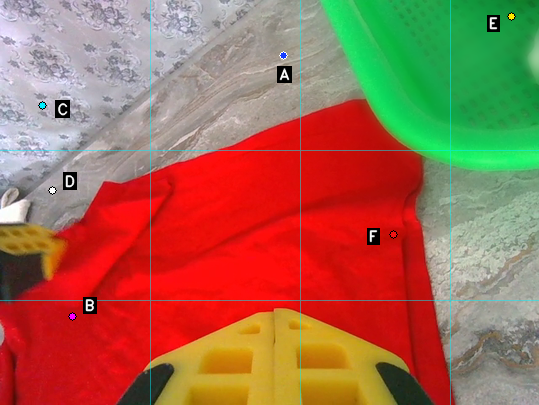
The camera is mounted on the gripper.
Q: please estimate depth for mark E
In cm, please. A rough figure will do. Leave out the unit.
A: 22
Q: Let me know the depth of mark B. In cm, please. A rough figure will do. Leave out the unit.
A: 40
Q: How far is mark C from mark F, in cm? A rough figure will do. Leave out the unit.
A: 52
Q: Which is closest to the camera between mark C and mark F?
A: mark F
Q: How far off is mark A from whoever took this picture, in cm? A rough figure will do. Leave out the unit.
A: 34
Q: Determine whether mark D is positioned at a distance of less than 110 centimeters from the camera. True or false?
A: true
